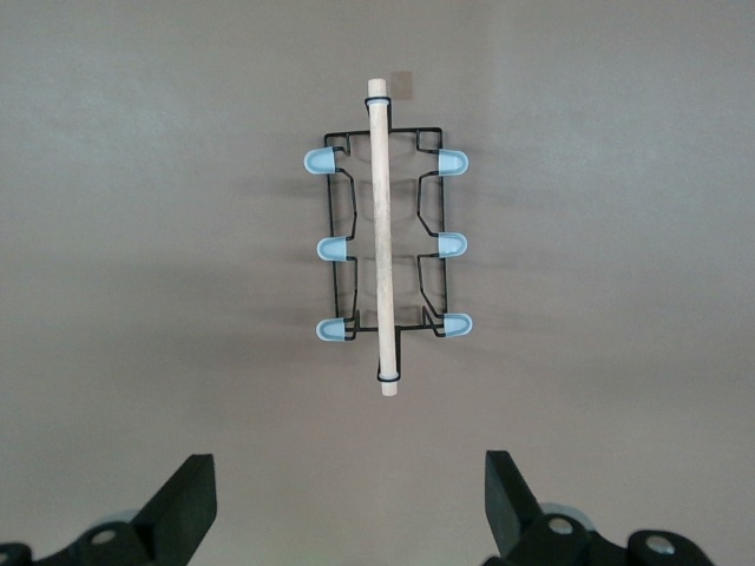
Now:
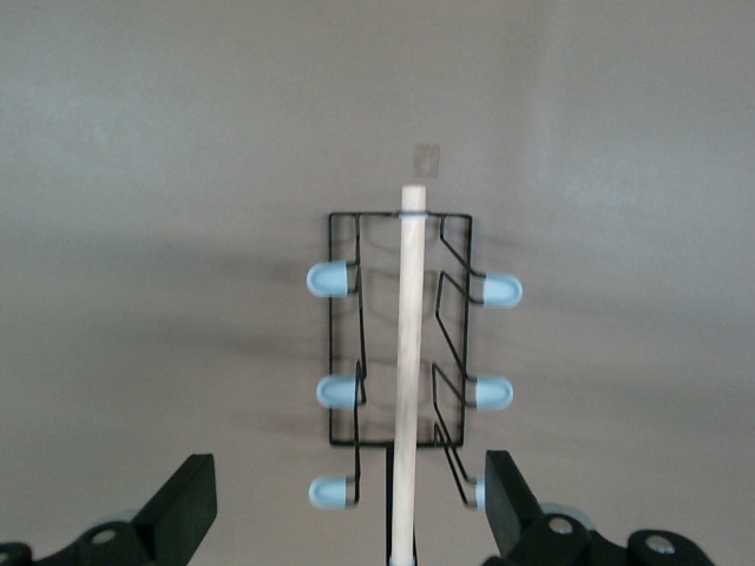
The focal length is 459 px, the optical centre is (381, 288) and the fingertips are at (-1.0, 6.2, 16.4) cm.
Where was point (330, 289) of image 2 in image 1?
[323, 169]
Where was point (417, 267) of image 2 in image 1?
[382, 139]
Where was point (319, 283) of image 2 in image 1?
[313, 165]
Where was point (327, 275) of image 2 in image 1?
[319, 158]
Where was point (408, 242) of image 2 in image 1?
[374, 121]
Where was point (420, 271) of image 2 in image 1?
[386, 145]
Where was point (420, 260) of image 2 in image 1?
[385, 135]
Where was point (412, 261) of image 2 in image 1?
[378, 135]
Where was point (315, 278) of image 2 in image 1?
[310, 162]
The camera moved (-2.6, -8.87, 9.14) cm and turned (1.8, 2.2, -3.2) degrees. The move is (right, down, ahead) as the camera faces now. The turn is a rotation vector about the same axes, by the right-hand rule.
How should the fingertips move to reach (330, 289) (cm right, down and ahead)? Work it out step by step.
Same point in image 1: (323, 169)
Lens distortion: small
Corrected for the turn = (323, 169) rotated by (-1.8, -2.2, 3.2) degrees = (312, 180)
Shift in y = 180 − 289 = -109 px
Pixels from centre = 180 − 288 = -108 px
Depth = (focal length × move down − pixels from centre × move ahead) ÷ shift = (459 × (-8.87) − (-108) × 9.14) ÷ (-109) = (-4071.33 − (-987.12)) ÷ (-109) = -3084.21 ÷ (-109) = 28.3 cm
Right of the camera = (x − centre x) × depth ÷ focal length = (330 − 381) × 28.3 ÷ 459 = -3.1 cm
Down from the camera = (y − centre y) × depth ÷ focal length = (289 − 288) × 28.3 ÷ 459 = 0.1 cm
From the fingertips = (right, down, depth) − fingertips = (-3.1, 0.1, 28.3) − (-1.0, 6.2, 16.4) = (-2.1, -6.1, 11.9) cm
Would closing now pinch that exact spot? no
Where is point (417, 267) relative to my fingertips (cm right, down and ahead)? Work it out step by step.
Same point in image 1: (382, 139)
Lens distortion: small
Corrected for the turn = (382, 139) rotated by (-1.8, -2.2, 3.2) degrees = (372, 155)
Shift in y = 155 − 267 = -112 px
Pixels from centre = 155 − 288 = -133 px
Depth = (focal length × move down − pixels from centre × move ahead) ÷ shift = (459 × (-8.87) − (-133) × 9.14) ÷ (-112) = (-4071.33 − (-1215.62)) ÷ (-112) = -2855.71 ÷ (-112) = 25.5 cm
Right of the camera = (x − centre x) × depth ÷ focal length = (417 − 381) × 25.5 ÷ 459 = 2.0 cm
Down from the camera = (y − centre y) × depth ÷ focal length = (267 − 288) × 25.5 ÷ 459 = -1.2 cm
From the fingertips = (right, down, depth) − fingertips = (2.0, -1.2, 25.5) − (-1.0, 6.2, 16.4) = (3.0, -7.4, 9.1) cm
Would closing now pinch that exact spot? no
